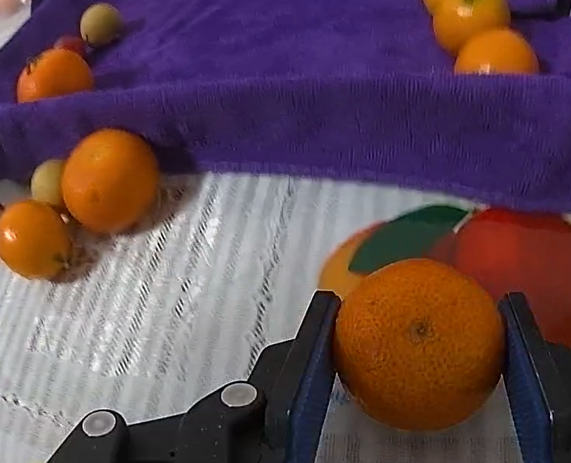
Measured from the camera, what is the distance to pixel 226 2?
25.9cm

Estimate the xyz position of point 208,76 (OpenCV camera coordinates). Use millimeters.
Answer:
(-39, -72, 218)

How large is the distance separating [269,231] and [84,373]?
8.3cm

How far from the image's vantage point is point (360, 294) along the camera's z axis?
0.105m

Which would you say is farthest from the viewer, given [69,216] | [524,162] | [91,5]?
[91,5]

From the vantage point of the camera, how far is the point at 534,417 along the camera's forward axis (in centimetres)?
7.0

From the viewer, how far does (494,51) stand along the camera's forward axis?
0.142 m

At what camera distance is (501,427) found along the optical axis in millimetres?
106

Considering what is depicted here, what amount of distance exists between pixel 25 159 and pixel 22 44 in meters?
0.103

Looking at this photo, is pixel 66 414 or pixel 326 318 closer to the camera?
pixel 326 318

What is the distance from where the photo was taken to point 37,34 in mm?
262

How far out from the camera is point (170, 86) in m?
0.164

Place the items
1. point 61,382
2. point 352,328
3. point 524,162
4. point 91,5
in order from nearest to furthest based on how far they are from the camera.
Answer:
point 352,328
point 524,162
point 61,382
point 91,5

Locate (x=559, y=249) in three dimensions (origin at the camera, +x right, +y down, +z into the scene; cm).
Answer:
(8.2, 0.7, 12.7)

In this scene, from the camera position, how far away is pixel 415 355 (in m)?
0.093

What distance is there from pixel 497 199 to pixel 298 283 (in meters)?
0.068

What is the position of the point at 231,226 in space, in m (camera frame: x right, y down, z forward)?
(-0.019, -0.002, 0.167)

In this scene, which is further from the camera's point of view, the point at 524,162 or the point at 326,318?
the point at 524,162

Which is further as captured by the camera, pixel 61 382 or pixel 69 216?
pixel 69 216

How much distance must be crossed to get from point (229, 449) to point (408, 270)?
0.189 feet

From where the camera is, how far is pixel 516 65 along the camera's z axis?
0.137 metres

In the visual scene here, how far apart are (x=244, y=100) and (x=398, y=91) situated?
0.170 feet
